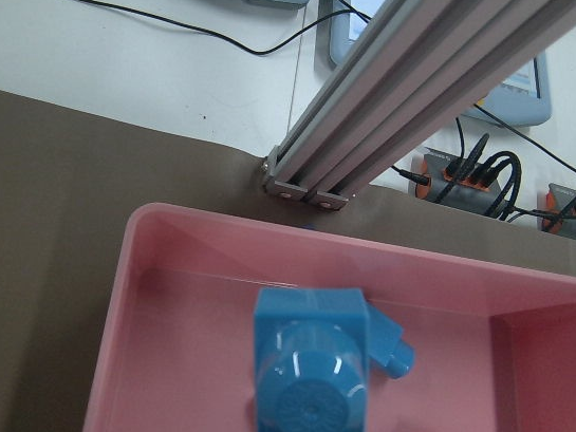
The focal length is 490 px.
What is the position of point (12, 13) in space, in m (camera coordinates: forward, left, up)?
(0.464, 0.267, 0.196)

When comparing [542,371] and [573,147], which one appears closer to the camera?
[542,371]

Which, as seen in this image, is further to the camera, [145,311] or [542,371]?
[542,371]

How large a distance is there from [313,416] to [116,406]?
0.650ft

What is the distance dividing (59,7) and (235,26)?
18.0 cm

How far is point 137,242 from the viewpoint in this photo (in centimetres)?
25.4

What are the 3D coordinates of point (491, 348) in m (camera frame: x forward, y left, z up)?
(0.385, -0.157, -0.102)

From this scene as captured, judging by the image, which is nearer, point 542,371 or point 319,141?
point 319,141

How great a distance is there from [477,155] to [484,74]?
0.311 m

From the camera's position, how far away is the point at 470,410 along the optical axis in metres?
0.362

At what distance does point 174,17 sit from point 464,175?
1.161 ft

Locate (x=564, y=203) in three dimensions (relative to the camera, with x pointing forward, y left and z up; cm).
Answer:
(58.3, -32.4, 1.5)

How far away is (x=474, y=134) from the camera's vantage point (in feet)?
1.986

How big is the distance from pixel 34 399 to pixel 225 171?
0.619 ft

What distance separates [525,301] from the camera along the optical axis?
0.351m

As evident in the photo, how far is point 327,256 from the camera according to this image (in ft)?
0.944

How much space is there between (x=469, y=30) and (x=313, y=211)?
0.194 meters

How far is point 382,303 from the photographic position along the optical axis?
1.202ft

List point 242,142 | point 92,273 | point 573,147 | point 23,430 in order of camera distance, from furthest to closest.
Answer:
point 573,147
point 242,142
point 92,273
point 23,430

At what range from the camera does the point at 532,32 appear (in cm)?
19.9

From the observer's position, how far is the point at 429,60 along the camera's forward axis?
218mm

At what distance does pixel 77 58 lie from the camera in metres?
0.471

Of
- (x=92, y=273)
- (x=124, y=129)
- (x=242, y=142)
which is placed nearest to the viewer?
(x=92, y=273)
